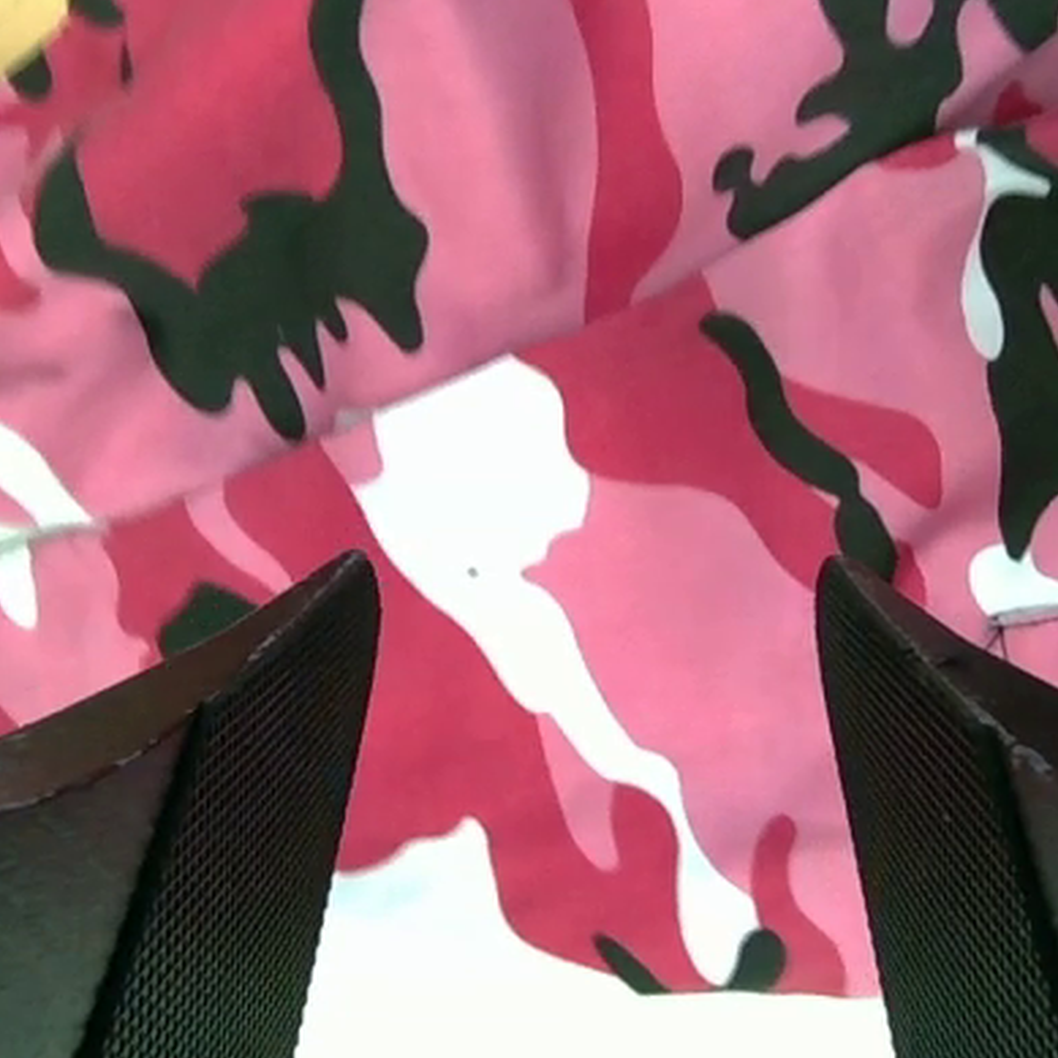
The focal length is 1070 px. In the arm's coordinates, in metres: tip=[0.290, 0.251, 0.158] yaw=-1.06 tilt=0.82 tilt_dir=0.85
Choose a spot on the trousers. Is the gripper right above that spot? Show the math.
Trousers: pixel (635, 401)
Going straight down, the gripper lands at: (771, 467)
Error right in the picture ≈ -0.035 m
Error up in the picture ≈ 0.016 m
Picture right, in the arm's axes = (cos(yaw), sin(yaw)) = (cos(-1.06), sin(-1.06)) = (0.489, -0.872)
Picture up, in the arm's axes = (-sin(yaw), cos(yaw)) = (0.872, 0.489)
Move = error right × picture right + error up × picture up = -0.035 × (0.489, -0.872) + 0.016 × (0.872, 0.489) = (-0.003, 0.038) m
Target = tip + move = (0.290, 0.251) + (-0.003, 0.038) = (0.287, 0.289) m
Distance to move = √((-0.003)² + 0.038²) = 0.038 m
Lined up (within 0.02 m)? 0.038 ≥ 0.02, so no
